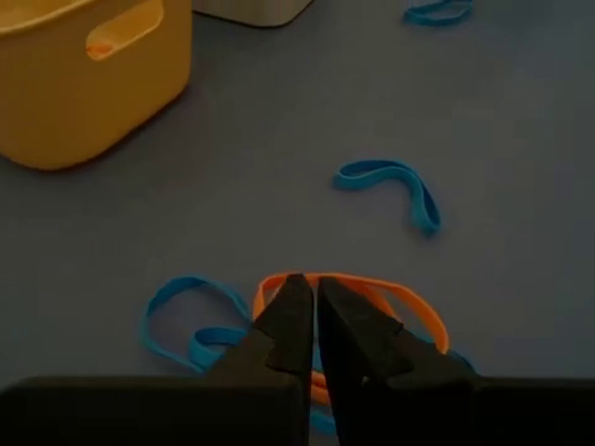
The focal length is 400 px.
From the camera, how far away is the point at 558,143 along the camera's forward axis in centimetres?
24.4

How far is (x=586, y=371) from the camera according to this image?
0.158 meters

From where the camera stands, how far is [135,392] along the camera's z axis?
0.112 ft

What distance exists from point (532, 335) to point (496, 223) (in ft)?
0.190

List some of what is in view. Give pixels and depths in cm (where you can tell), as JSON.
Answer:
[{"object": "blue band", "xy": [184, 325]}, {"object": "blue mat", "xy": [574, 148], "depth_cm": 24.3}]

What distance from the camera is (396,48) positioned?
306 mm

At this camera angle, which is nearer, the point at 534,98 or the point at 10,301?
the point at 10,301

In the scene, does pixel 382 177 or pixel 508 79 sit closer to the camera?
pixel 382 177

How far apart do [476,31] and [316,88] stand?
0.524ft

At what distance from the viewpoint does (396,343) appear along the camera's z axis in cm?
6.9

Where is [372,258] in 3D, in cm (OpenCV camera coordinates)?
(3.4, 1.6, 18.4)

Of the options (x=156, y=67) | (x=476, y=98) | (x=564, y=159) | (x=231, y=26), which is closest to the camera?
(x=156, y=67)

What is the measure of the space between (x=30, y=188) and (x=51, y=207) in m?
0.019

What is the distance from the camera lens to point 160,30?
0.203 m

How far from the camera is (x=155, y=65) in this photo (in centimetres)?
21.3

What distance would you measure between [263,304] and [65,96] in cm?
13.0

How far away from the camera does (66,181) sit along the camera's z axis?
0.202 meters

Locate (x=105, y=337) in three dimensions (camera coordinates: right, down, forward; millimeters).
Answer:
(-75, 45, 153)
